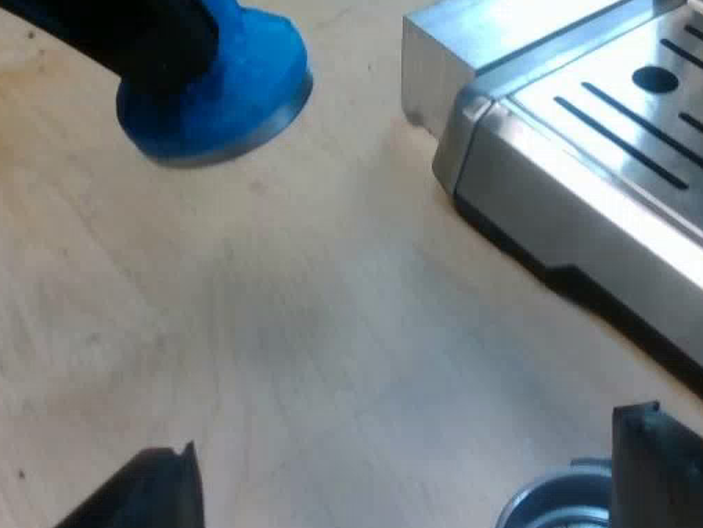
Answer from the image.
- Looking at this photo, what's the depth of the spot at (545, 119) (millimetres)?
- 326mm
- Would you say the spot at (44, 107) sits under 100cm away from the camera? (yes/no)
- Yes
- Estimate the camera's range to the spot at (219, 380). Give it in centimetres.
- 31.9cm
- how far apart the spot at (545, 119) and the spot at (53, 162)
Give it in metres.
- 0.226m
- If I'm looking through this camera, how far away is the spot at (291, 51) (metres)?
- 0.211m
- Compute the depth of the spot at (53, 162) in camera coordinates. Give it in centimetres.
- 40.2cm
